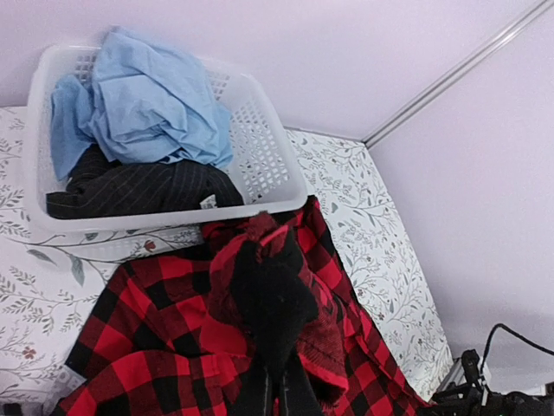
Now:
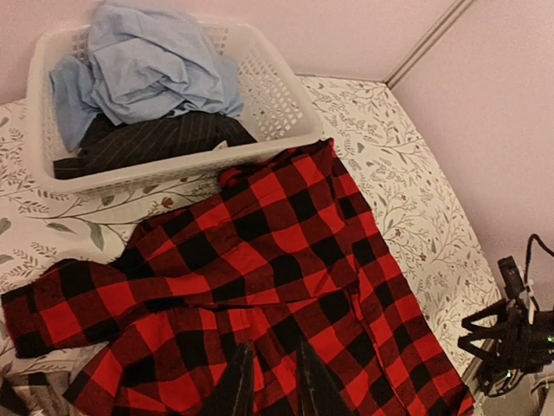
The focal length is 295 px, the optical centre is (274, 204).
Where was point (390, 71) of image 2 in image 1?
[370, 132]
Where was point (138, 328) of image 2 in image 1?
[114, 368]
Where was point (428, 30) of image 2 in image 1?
[413, 98]
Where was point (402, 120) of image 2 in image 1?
[375, 182]
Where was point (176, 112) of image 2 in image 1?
[170, 158]
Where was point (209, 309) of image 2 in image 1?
[185, 355]
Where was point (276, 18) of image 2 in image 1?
[276, 73]
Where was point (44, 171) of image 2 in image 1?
[39, 205]
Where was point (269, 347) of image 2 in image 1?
[236, 394]
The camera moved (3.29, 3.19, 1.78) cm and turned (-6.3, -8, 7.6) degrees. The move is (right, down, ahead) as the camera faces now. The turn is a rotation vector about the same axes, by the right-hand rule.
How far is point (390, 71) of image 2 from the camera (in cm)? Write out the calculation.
Match in image 1: (370, 132)
Lens distortion: too large to triangulate
Estimated depth ~ 74.8 cm
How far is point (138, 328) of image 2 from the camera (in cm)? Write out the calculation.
Match in image 1: (114, 368)
Lens distortion: too large to triangulate
Estimated depth ~ 25.9 cm
